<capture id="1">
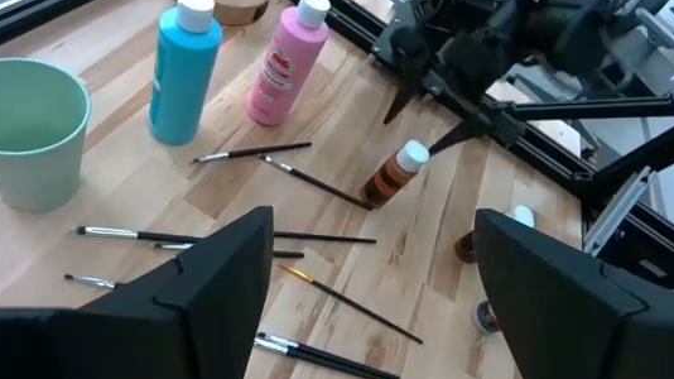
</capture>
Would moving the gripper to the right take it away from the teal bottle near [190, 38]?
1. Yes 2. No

1

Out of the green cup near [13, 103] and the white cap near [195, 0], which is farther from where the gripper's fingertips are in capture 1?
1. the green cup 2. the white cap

1

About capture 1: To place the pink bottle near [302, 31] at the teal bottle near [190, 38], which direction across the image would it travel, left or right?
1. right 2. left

2

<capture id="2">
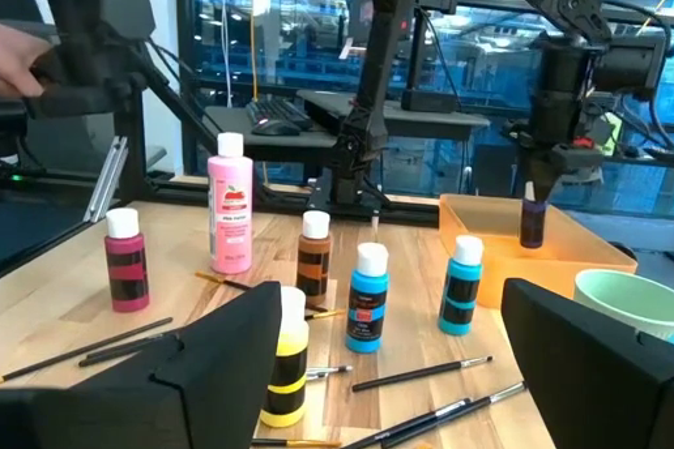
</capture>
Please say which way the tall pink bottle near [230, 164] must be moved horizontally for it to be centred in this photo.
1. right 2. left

1

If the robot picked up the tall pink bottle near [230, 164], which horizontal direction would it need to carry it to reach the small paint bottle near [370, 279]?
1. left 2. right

2

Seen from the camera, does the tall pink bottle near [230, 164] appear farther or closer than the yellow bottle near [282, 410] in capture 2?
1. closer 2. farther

2

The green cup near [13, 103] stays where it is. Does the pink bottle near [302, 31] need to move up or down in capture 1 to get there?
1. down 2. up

1

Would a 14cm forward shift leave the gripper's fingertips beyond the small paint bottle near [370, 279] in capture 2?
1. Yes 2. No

2

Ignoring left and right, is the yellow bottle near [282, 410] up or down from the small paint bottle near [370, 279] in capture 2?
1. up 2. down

2

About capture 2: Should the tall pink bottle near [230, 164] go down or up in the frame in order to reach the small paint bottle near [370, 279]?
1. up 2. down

2

